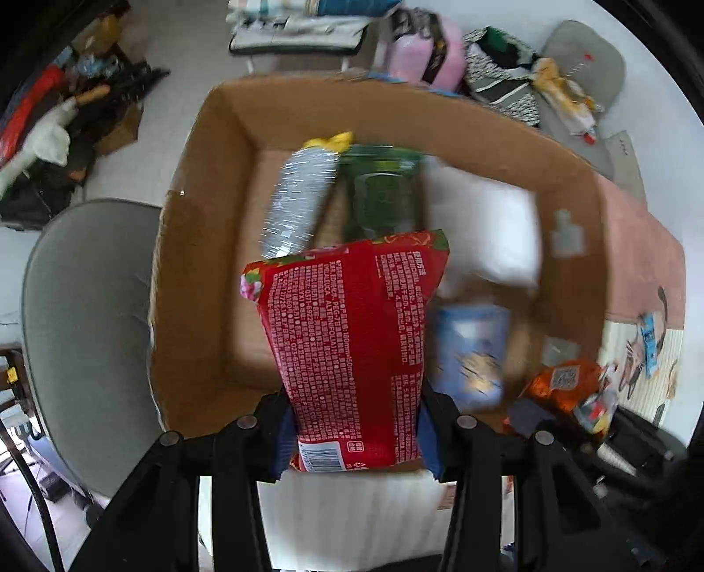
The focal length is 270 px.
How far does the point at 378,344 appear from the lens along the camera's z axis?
0.089 meters

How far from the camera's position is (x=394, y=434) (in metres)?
0.095

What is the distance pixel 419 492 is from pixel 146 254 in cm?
42.0

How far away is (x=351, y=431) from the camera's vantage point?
0.095 m

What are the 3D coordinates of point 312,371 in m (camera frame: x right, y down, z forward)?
(-0.015, 0.025, 0.091)

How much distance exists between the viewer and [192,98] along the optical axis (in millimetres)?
867

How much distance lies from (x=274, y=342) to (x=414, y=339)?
48 mm

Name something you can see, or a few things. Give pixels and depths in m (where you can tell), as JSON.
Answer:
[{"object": "open cardboard box", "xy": [198, 273]}, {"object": "red printed packet", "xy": [352, 334], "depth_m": 0.089}, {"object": "grey chair", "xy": [83, 317]}]

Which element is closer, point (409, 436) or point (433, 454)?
point (433, 454)

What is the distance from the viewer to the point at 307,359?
0.090 meters

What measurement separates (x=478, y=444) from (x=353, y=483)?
24.3cm

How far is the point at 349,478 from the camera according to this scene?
242mm

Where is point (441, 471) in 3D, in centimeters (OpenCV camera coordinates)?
(2.5, 4.8, 6.2)

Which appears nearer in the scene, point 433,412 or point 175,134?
point 433,412

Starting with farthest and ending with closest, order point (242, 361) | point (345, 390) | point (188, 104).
point (188, 104), point (242, 361), point (345, 390)

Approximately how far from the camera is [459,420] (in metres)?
0.075

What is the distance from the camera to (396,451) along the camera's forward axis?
9.7cm
